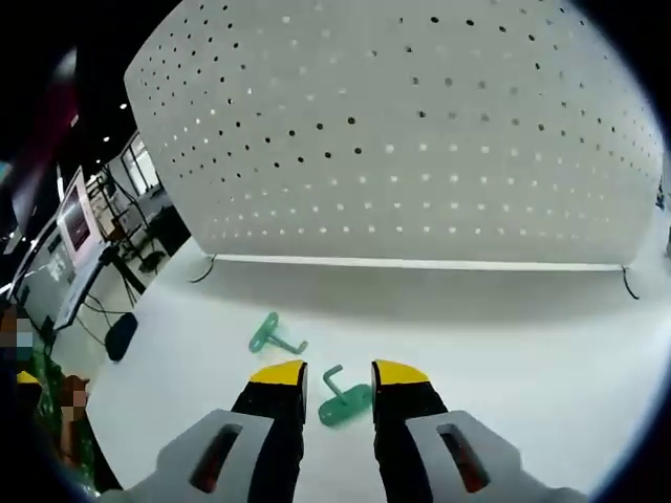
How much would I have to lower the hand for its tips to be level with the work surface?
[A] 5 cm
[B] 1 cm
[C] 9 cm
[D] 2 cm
[A] 5 cm

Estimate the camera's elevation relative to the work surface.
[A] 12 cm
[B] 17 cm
[B] 17 cm

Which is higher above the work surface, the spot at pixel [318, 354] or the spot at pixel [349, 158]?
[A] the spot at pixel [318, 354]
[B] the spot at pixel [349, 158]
[B] the spot at pixel [349, 158]

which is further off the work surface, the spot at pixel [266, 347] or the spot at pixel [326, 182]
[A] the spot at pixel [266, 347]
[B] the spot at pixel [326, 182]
[B] the spot at pixel [326, 182]

